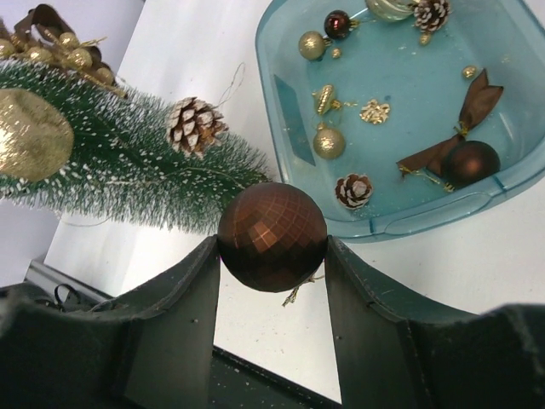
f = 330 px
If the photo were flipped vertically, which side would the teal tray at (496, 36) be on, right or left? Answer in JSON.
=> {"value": "right"}
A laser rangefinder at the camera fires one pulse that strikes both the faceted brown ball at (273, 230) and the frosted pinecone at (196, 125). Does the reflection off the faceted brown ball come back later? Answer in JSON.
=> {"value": "no"}
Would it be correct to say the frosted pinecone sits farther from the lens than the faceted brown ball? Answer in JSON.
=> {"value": "yes"}
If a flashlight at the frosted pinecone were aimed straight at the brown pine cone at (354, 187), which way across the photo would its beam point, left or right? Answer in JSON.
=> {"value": "right"}
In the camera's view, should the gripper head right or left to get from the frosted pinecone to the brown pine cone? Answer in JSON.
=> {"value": "right"}
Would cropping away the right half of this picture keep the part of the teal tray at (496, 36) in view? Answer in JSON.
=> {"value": "no"}
